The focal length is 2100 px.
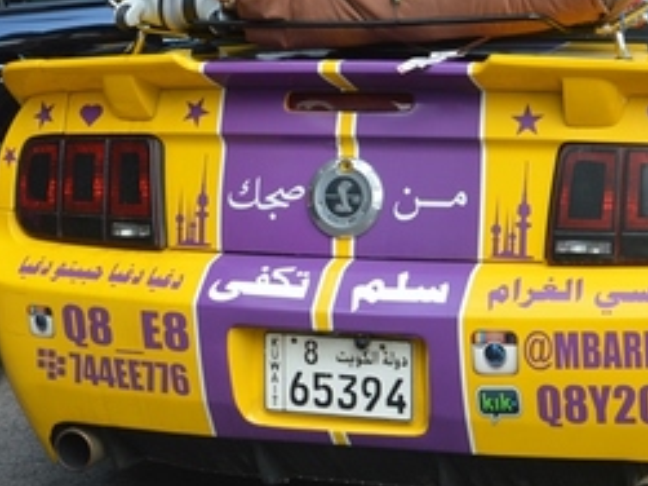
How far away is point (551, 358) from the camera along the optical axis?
4.16m

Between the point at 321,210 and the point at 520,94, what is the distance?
0.49 meters

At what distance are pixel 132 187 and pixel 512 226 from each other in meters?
0.88

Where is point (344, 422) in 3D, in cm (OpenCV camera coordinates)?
(4, 37, 436)

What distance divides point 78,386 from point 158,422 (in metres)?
0.21

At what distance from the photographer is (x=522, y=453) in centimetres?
428

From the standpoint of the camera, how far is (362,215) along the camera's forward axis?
14.3 ft

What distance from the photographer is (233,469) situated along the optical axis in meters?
4.62

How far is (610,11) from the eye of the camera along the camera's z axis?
4399 millimetres

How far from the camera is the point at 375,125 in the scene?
436 centimetres

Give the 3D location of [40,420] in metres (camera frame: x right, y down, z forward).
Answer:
(-0.64, 0.40, 4.78)

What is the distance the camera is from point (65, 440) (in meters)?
4.79

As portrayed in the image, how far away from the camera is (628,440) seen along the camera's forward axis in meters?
4.20

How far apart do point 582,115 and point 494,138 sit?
0.62 feet

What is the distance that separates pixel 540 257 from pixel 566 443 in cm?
38

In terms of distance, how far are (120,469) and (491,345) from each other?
142cm

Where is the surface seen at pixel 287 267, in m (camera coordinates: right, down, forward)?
(-0.08, 0.05, 4.41)

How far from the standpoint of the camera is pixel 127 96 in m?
4.56
